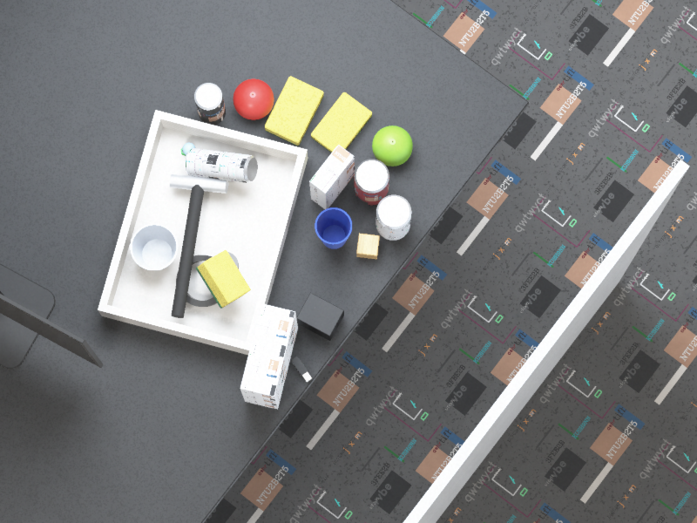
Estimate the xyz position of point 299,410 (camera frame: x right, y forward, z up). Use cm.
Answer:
(-11.2, 573.4, -33.8)

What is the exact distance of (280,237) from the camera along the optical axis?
476.3 cm

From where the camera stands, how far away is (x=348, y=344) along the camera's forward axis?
18.898 ft

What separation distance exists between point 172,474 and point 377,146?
73.6cm

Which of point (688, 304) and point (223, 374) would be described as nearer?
point (223, 374)

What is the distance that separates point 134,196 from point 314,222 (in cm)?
35.0

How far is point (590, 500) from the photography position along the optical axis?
18.686ft

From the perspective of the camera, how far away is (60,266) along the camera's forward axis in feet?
15.849

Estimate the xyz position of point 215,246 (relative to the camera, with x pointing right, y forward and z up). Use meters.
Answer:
(-0.255, 4.833, 0.029)

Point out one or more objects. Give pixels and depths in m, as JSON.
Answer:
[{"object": "box", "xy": [320, 316], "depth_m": 4.744}, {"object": "can", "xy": [210, 104], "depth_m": 4.748}]

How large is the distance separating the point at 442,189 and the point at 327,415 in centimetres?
103.1

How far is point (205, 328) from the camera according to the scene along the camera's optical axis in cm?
480.6

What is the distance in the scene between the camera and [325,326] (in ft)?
15.552

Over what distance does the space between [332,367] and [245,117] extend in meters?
1.061

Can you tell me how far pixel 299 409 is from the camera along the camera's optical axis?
18.814 ft

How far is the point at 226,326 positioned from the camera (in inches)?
189.21

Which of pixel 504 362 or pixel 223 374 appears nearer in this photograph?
pixel 223 374
